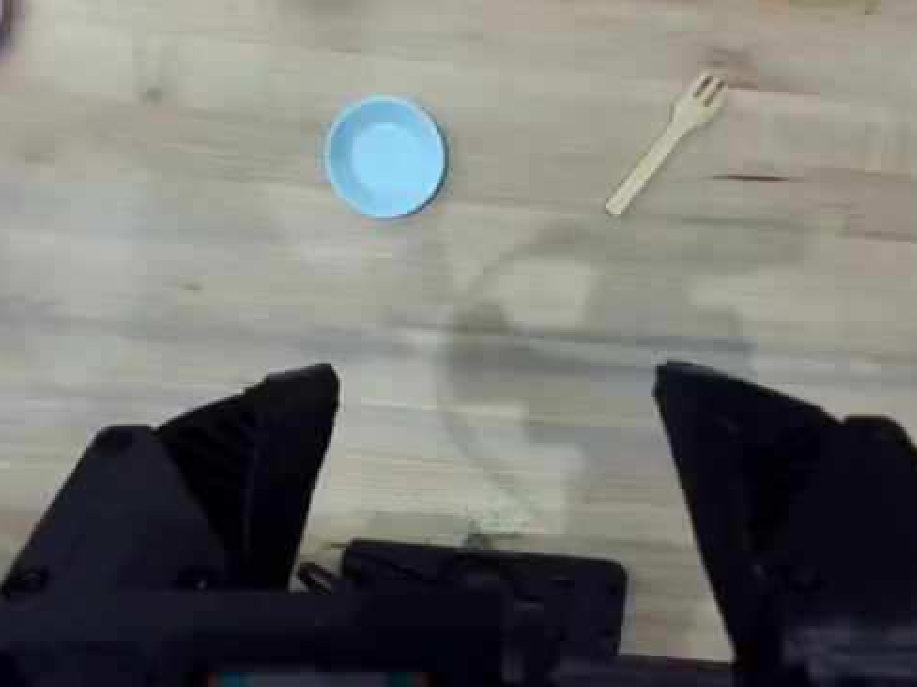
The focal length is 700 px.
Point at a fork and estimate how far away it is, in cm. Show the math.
Pixel: (669, 142)
Opposite edges: (609, 213), (721, 73)
Size in pixels = sqrt((721 - 609)**2 + (213 - 73)**2) = 179 px
Actual size ~ 11.8 cm
Distance from the camera = focal length * actual size / size in pixels = 700 * 11.8 / 179 = 46.1 cm
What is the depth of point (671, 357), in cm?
48.3
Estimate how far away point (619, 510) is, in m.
0.49
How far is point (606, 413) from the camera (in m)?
0.49
